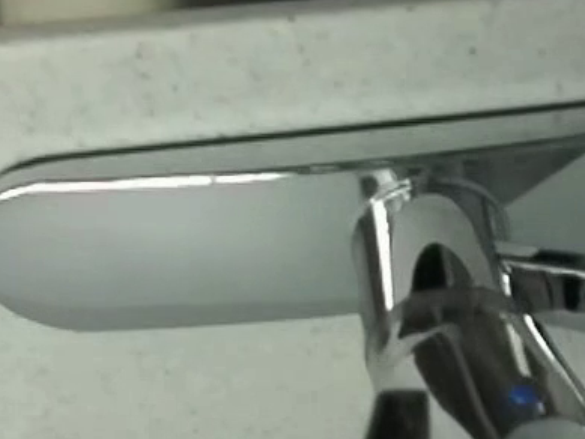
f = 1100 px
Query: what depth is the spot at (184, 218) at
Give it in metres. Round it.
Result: Estimated at 0.32 metres.
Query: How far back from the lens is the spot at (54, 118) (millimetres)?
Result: Somewhere near 311 millimetres.
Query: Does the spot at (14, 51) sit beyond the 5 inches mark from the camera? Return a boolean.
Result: True
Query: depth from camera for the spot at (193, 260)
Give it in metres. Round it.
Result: Somewhere near 0.33 metres.
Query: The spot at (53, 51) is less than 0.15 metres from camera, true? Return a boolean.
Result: False
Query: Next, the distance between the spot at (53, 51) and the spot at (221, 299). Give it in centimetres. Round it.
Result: About 9 centimetres, straight-line.
